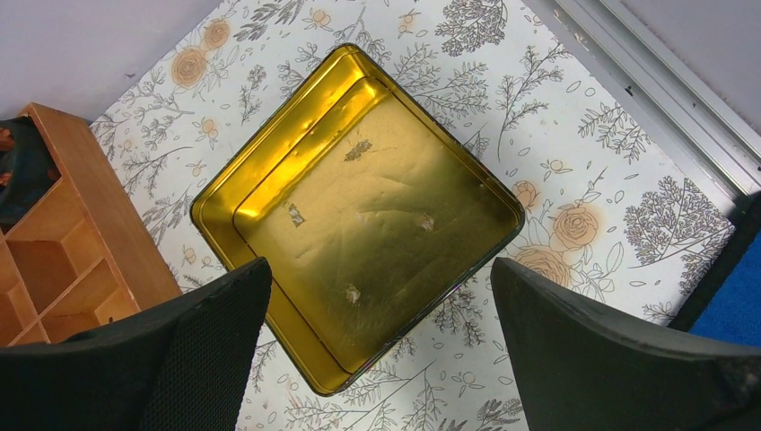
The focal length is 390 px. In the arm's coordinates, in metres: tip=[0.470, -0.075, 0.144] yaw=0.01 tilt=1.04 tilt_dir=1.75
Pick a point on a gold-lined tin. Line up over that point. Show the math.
Gold-lined tin: pixel (353, 195)
Going straight down, the gripper lands at: (435, 270)
Gap right in the image ≈ -0.062 m
Gap up in the image ≈ 0.058 m
Image right, in the arm's axes = (cos(yaw), sin(yaw)) = (cos(0.01), sin(0.01)) = (1.000, 0.010)
Image up, in the arm's axes = (-sin(yaw), cos(yaw)) = (-0.010, 1.000)
Move = gap right × image right + gap up × image up = -0.062 × (1.000, 0.010) + 0.058 × (-0.010, 1.000) = (-0.063, 0.057) m
Goal = tip + move = (0.470, -0.075) + (-0.063, 0.057) = (0.407, -0.018) m
Length of the move = √((-0.063)² + 0.057²) = 0.085 m
Already lined up (within 0.02 m)? 0.085 ≥ 0.02, so no
